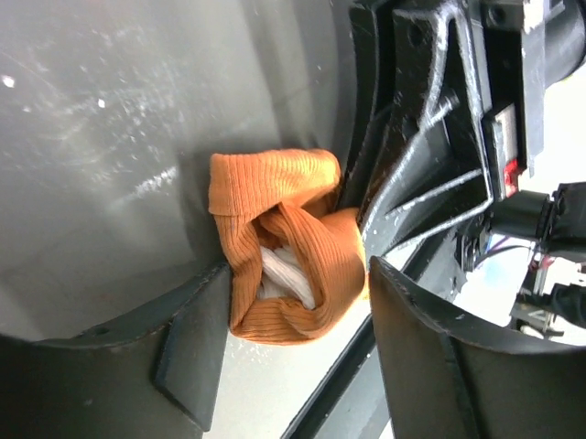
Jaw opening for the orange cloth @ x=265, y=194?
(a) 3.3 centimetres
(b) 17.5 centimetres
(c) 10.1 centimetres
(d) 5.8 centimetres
d
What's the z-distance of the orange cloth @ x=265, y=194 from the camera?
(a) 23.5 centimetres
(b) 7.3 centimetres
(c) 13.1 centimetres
c
